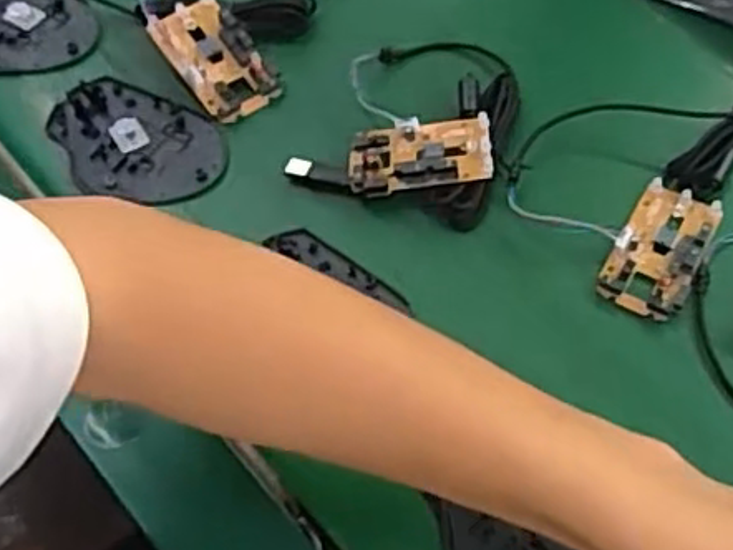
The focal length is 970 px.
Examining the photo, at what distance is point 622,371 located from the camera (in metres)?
0.485

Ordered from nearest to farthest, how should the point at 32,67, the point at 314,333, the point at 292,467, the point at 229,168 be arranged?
1. the point at 314,333
2. the point at 292,467
3. the point at 229,168
4. the point at 32,67

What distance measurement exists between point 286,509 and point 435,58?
290 millimetres

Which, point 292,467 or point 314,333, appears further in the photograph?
point 292,467

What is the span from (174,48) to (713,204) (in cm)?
32.8

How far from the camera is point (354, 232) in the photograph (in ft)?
1.783

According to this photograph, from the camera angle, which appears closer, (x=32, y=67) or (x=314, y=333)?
(x=314, y=333)

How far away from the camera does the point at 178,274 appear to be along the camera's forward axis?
36.5 centimetres

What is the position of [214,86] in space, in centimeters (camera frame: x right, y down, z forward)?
(-8.7, -11.2, 59.5)

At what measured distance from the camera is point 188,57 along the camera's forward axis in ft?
1.965

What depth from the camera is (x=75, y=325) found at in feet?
1.140

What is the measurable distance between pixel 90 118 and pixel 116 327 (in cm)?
27.7

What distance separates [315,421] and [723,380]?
0.736ft

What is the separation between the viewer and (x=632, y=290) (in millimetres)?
500

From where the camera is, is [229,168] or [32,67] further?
[32,67]

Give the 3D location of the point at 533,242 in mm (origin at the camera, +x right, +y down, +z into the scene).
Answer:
(91, -18, 523)

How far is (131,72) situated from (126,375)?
0.313 meters

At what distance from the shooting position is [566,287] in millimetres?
510

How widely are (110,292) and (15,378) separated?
4.1cm

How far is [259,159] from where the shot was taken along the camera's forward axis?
570mm

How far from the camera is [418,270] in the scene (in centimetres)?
53.2

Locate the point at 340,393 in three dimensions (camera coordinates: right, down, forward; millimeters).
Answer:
(-8, 42, 359)

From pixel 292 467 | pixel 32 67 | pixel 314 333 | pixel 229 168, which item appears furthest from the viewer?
pixel 32 67
